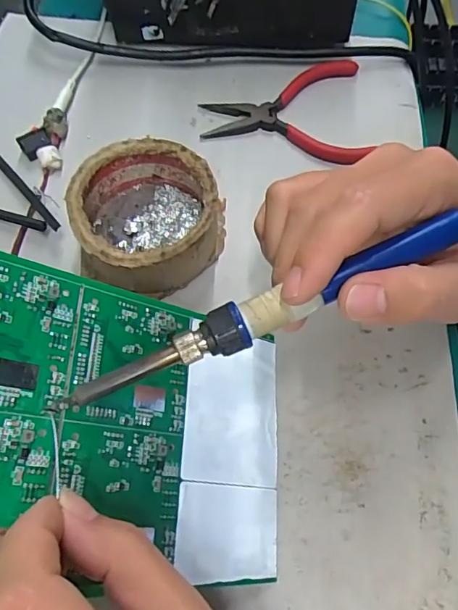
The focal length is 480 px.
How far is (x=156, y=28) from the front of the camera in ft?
1.17

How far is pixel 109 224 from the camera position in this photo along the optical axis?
31.1 centimetres

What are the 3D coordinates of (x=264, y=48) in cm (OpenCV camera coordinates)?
(2.8, -19.8, 37.4)

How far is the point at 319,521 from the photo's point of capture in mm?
251

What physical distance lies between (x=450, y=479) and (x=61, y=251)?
263 mm

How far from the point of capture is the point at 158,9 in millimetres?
345

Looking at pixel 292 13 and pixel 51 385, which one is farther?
pixel 292 13

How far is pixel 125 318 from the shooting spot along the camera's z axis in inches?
9.04

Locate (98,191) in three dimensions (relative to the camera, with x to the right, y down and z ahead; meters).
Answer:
(-0.082, -0.072, 0.306)

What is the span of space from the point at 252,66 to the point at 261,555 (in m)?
0.33

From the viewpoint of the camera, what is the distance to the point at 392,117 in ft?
1.18

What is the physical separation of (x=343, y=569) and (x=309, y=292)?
0.505 feet

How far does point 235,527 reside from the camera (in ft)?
0.76

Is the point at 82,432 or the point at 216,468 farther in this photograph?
the point at 216,468

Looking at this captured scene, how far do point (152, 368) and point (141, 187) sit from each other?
168 millimetres

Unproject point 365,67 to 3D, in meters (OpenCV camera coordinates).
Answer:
(0.105, -0.183, 0.371)

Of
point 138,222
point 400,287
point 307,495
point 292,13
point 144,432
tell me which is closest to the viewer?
point 400,287

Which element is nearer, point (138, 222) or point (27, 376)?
point (27, 376)

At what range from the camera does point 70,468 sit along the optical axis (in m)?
0.19

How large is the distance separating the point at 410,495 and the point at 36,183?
0.30 m

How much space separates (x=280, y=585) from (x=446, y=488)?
0.333 feet

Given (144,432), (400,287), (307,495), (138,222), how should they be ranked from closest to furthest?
(400,287) < (144,432) < (307,495) < (138,222)

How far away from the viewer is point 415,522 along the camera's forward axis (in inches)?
9.87
